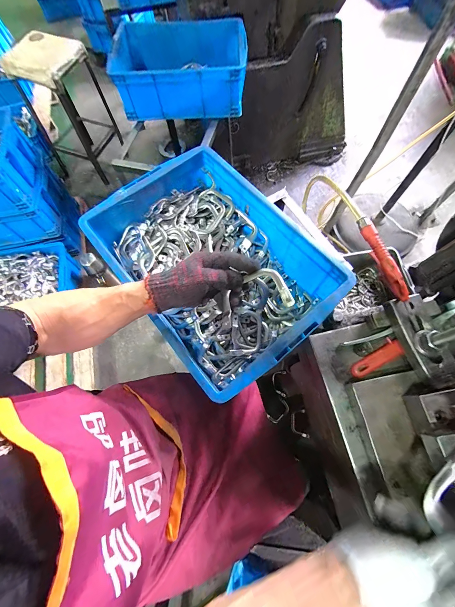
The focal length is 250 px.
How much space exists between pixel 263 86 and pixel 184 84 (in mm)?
523

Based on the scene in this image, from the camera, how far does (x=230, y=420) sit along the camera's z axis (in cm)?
60.0

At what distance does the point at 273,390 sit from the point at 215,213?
0.859m

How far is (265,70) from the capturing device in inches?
45.88

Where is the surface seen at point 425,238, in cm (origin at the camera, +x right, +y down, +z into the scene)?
(100.5, -33.0, 127.4)

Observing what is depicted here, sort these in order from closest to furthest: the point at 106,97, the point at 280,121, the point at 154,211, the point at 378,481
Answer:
the point at 378,481
the point at 154,211
the point at 280,121
the point at 106,97

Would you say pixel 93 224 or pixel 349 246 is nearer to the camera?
pixel 93 224

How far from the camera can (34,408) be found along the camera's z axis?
24.9 centimetres

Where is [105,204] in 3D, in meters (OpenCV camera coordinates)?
(-0.267, -0.216, 0.550)

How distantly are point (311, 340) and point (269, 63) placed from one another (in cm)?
136.0

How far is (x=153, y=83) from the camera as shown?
918 mm

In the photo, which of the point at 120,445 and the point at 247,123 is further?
the point at 247,123

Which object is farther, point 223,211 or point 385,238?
point 385,238

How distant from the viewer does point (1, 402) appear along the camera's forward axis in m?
0.215

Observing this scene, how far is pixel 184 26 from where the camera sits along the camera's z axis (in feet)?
3.219

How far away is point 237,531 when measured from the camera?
1.464 ft

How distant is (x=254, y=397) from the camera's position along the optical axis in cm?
68.0

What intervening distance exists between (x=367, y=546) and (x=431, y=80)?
8.789 feet

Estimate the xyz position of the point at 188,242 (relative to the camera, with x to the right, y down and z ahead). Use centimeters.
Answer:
(-8.9, -14.0, 57.7)

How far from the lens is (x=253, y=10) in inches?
38.02

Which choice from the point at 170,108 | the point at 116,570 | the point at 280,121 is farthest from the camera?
the point at 280,121

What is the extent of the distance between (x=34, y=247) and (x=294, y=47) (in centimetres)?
145.1

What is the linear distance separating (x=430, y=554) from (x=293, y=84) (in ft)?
5.376
